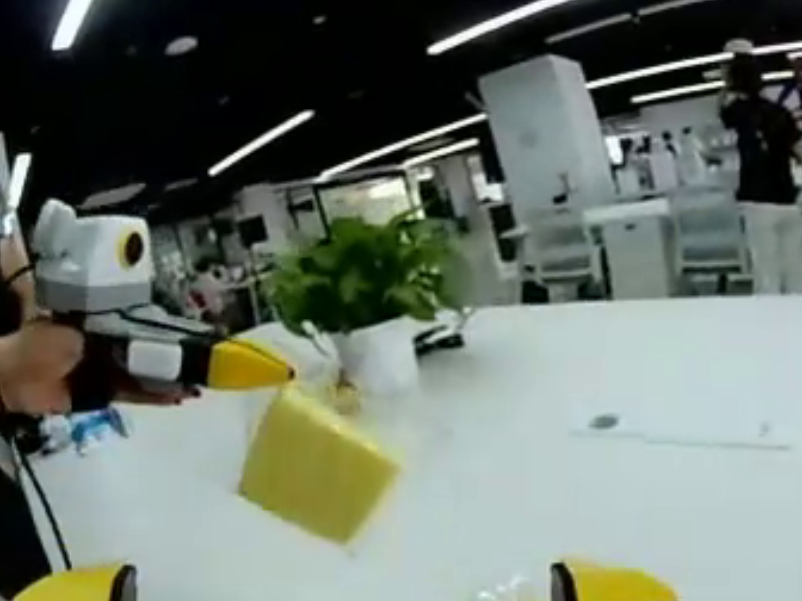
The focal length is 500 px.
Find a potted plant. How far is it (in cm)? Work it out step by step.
Location: (373, 275)
Edges: (334, 336), (432, 222)
Size in the image = √((432 − 334)² + (336 − 222)²) = 150 px
Physical size ≈ 27.8 cm
Distance from the camera = focal length × physical size / size in the image = 500 × 27.8 / 150 = 92.7 cm
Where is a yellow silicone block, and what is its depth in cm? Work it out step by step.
Location: (316, 471)
Edges: (255, 433), (376, 506)
Size in the image = √((376 − 255)² + (506 − 433)²) = 141 px
Physical size ≈ 8.6 cm
Distance from the camera = focal length × physical size / size in the image = 500 × 8.6 / 141 = 30.5 cm
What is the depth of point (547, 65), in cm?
473.4
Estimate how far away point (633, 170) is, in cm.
479.6
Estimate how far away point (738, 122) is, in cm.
171.4
